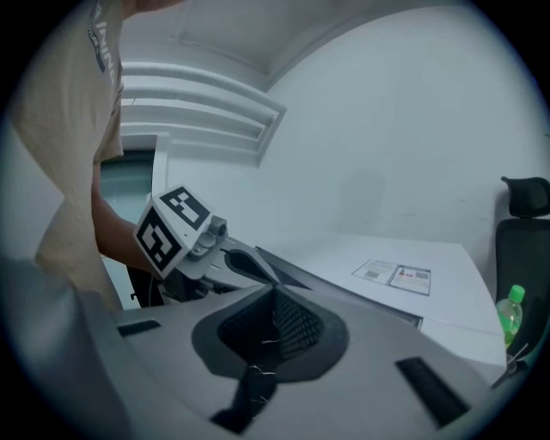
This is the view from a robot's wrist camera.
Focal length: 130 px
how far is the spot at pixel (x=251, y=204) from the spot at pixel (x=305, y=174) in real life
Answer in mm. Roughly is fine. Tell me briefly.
My estimate is 688 mm.
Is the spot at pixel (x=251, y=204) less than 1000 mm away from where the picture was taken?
No
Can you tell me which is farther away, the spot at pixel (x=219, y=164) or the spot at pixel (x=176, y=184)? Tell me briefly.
My answer is the spot at pixel (x=219, y=164).
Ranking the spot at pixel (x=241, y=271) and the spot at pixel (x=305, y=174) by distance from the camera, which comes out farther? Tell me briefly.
The spot at pixel (x=305, y=174) is more distant.
